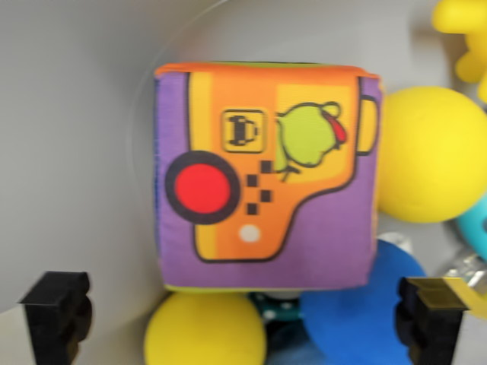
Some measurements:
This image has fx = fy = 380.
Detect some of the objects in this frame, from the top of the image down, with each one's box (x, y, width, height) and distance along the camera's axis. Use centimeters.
soft fabric toy cube: [155, 62, 227, 228], 12.5 cm
yellow ball: [378, 87, 109, 136], 14.8 cm
clear plastic object: [377, 232, 36, 24], 20.6 cm
blue ball: [301, 241, 124, 124], 15.9 cm
clear plastic object: [444, 249, 43, 46], 21.3 cm
yellow ball: [145, 293, 121, 72], 17.9 cm
dark teal dotted object: [249, 293, 52, 29], 22.3 cm

